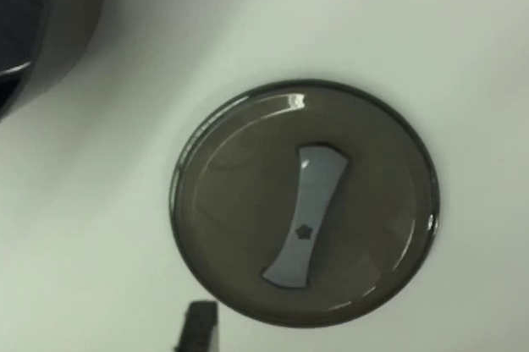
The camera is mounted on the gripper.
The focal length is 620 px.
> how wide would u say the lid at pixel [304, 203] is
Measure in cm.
11.1 centimeters.
